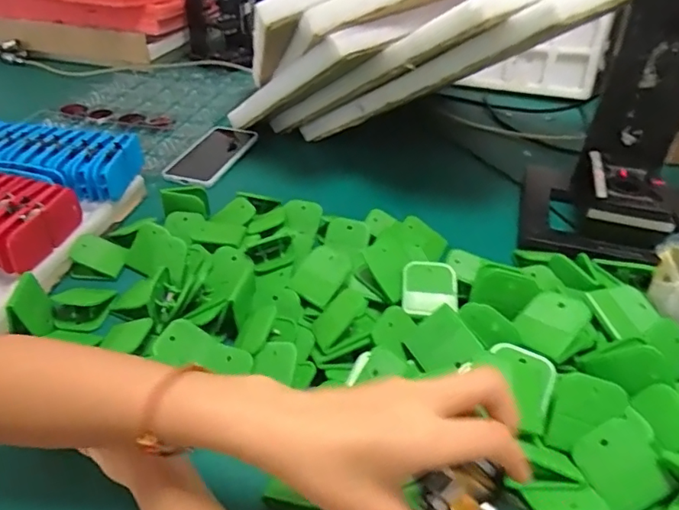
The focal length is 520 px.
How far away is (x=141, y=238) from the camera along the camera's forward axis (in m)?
0.56

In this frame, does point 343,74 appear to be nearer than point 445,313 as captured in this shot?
No

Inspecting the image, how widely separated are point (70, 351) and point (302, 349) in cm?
18.8

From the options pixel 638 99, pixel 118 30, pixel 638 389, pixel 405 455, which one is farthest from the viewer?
pixel 118 30

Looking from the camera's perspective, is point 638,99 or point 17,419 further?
point 638,99

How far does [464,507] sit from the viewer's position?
28.8 cm

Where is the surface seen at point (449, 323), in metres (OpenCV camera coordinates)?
(0.087, 0.054, 0.431)

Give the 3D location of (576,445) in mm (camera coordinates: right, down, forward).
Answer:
(162, 131, 379)

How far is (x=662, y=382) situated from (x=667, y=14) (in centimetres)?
39.0

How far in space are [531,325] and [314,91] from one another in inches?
17.35

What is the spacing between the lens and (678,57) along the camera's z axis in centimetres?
59.6

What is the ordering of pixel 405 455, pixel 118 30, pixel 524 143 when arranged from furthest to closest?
pixel 118 30, pixel 524 143, pixel 405 455

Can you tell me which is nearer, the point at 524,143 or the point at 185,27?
the point at 524,143

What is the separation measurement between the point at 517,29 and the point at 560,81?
51.9cm

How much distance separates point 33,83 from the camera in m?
1.06

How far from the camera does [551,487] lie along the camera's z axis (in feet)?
1.19

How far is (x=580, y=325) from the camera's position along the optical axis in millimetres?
423

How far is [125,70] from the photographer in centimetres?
102.5

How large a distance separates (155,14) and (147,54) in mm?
82

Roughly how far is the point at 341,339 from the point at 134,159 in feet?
1.27

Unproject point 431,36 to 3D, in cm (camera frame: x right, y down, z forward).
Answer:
(9.5, -22.7, 54.9)

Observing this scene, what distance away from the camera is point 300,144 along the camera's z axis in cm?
82.4

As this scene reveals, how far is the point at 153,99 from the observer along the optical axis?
0.96m
